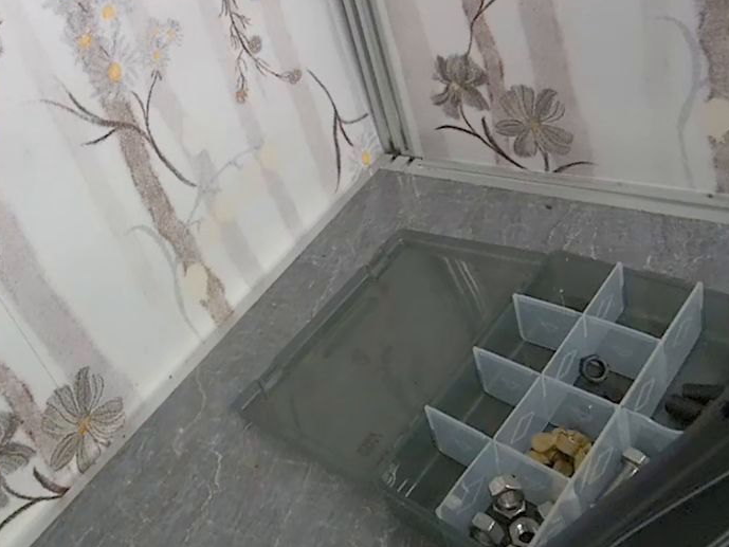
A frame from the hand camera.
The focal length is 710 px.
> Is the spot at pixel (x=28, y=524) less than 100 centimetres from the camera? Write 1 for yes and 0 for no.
1
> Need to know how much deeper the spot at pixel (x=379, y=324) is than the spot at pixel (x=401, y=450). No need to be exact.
That's about 13 centimetres.
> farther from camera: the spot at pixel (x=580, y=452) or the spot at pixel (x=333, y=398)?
Looks like the spot at pixel (x=333, y=398).
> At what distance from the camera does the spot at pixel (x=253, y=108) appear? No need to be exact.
Somewhere near 86 centimetres.
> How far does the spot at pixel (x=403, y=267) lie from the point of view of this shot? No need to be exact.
Close to 84 centimetres.
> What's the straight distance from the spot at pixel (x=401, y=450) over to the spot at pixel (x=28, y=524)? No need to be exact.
I get 40 centimetres.
